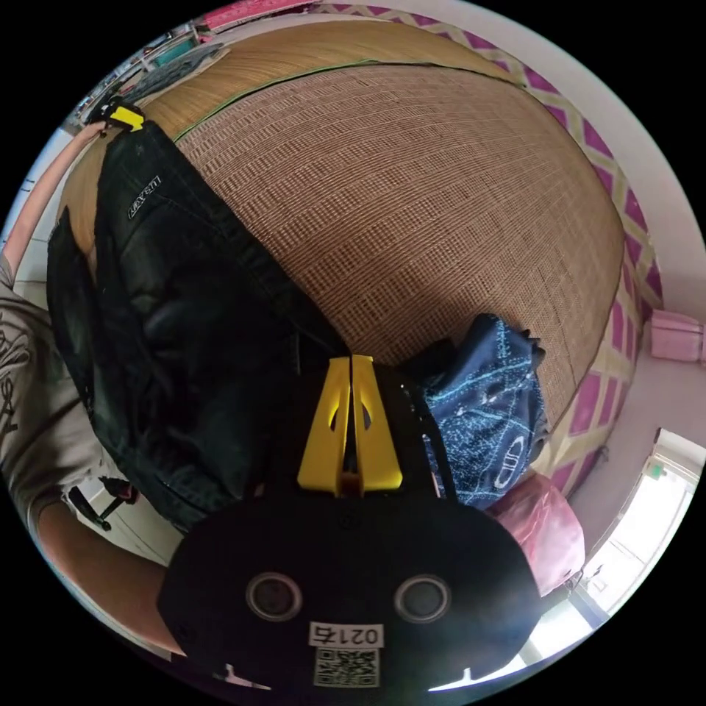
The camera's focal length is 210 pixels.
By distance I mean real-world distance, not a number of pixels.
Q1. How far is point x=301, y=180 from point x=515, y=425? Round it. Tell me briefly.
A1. Looks like 51 cm.

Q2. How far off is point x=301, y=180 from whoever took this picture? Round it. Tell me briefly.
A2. About 24 cm from the camera.

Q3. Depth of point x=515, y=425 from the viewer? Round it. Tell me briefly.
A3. About 28 cm from the camera.

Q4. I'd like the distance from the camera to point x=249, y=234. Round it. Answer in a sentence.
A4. Its depth is about 24 cm.

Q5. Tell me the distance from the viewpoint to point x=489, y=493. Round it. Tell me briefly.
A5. Around 28 cm.

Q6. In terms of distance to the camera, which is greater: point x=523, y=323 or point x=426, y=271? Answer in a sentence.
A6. That's point x=523, y=323.

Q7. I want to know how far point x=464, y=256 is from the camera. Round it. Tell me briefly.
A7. Roughly 29 cm from the viewpoint.

